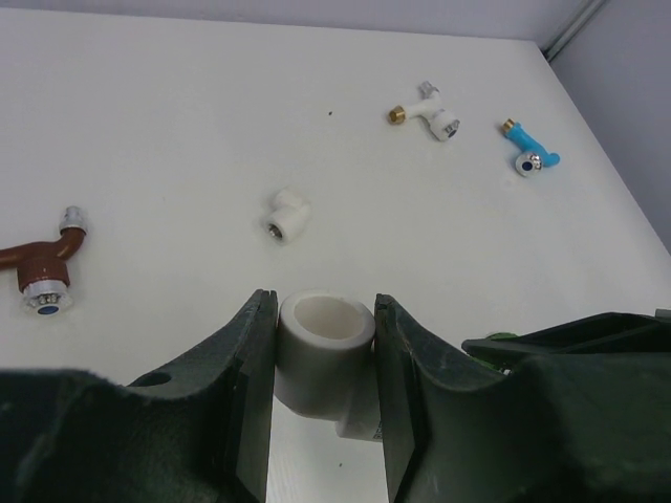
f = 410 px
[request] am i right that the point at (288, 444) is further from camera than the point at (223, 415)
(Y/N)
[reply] Y
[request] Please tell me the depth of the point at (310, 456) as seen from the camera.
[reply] About 38.2 cm
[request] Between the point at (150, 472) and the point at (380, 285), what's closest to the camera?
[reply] The point at (150, 472)
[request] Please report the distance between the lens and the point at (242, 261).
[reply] About 44.2 cm
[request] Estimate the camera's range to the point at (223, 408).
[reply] About 7.0 cm
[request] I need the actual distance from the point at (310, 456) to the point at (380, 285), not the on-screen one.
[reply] About 19.6 cm
